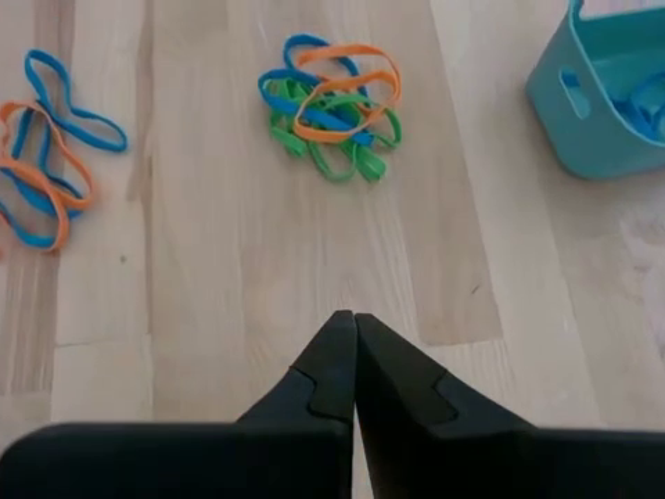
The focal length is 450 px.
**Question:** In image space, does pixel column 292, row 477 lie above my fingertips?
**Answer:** no

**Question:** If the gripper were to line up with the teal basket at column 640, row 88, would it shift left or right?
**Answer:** right

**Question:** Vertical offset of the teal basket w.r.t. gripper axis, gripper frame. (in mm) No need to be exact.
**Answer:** up: 54 millimeters

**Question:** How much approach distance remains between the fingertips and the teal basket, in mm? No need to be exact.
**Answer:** about 232 millimeters

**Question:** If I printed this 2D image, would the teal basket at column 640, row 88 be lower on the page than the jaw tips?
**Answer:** no

